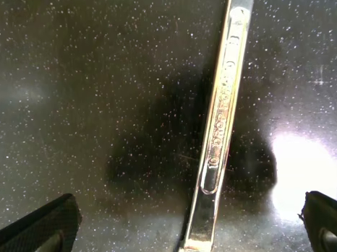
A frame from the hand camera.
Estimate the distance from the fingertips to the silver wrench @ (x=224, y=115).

0.05 metres

